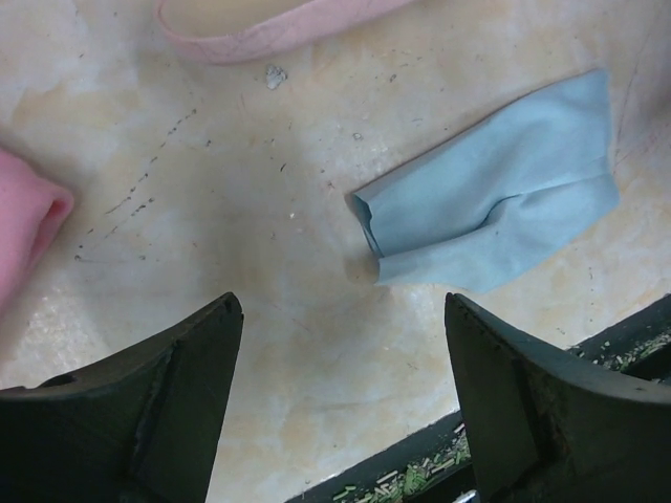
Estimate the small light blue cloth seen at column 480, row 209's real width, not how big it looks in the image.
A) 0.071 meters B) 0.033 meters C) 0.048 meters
A)
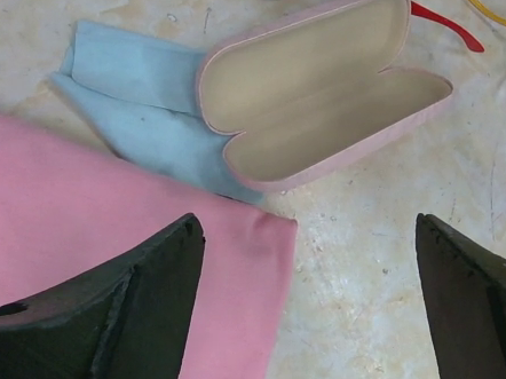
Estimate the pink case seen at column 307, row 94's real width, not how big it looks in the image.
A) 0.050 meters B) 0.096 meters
B)
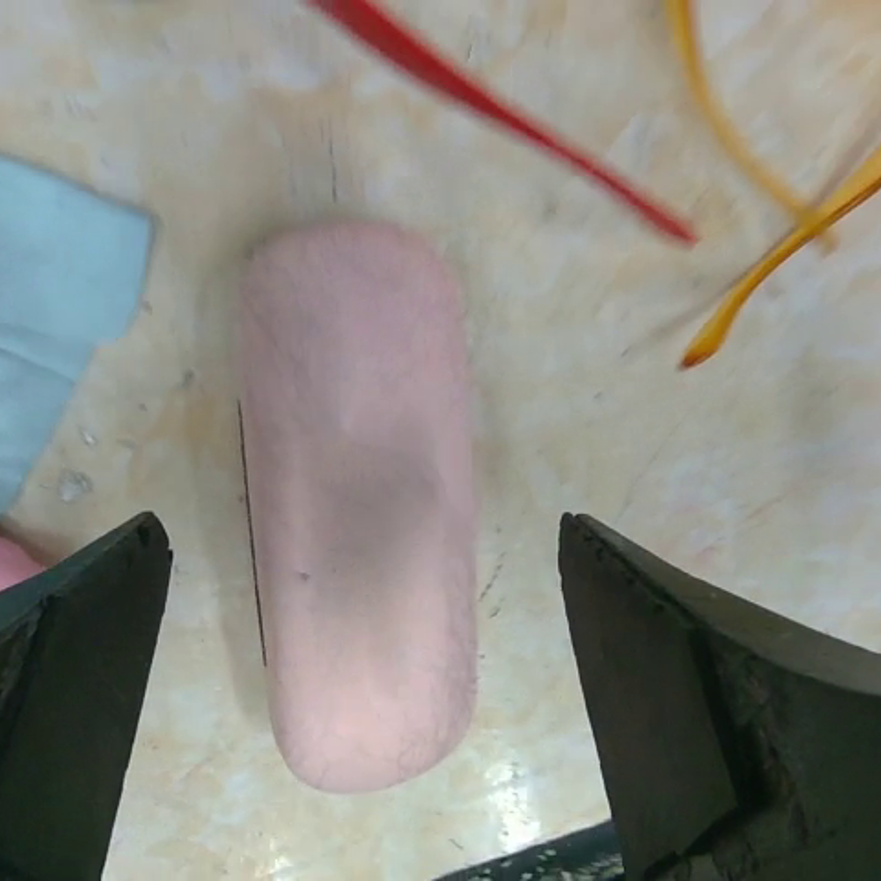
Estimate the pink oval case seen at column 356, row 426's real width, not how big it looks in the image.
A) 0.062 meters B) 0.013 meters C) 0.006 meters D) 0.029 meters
A)
